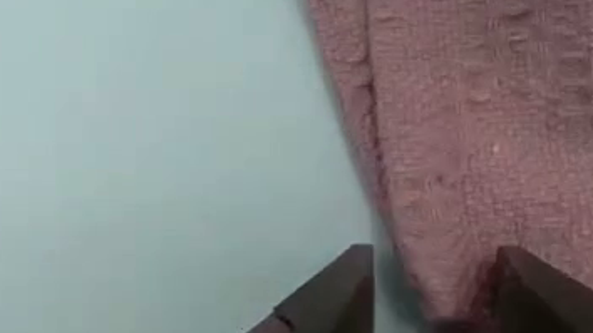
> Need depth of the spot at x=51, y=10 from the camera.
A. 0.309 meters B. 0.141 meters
B.
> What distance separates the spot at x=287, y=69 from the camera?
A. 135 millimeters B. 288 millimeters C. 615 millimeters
A.
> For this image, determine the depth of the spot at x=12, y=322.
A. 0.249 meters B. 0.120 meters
B.
